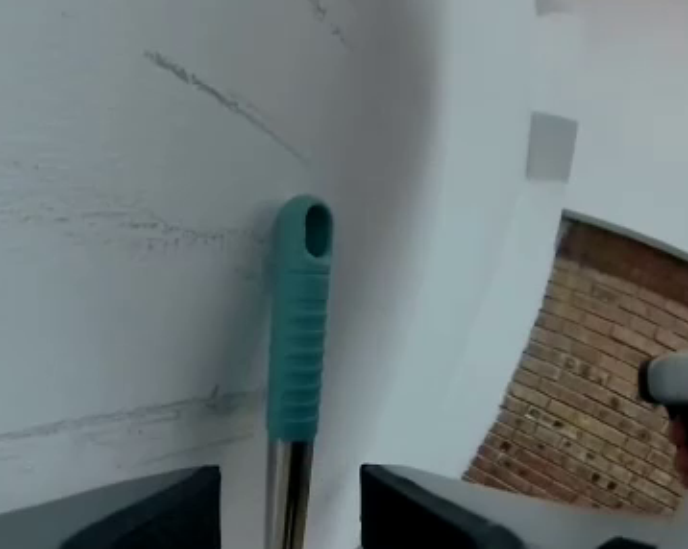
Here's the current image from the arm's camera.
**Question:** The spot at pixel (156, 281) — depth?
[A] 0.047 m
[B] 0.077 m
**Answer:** B

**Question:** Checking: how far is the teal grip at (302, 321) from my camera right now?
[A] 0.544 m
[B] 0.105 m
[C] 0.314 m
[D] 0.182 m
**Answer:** B

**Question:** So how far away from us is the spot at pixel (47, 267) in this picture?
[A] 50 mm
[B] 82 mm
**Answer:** A

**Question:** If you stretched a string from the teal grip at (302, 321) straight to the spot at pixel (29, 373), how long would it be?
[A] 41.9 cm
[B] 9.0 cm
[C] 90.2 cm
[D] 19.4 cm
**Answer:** B

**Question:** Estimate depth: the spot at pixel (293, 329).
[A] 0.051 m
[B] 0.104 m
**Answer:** B

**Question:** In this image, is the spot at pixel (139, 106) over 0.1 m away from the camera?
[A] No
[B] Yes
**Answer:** A

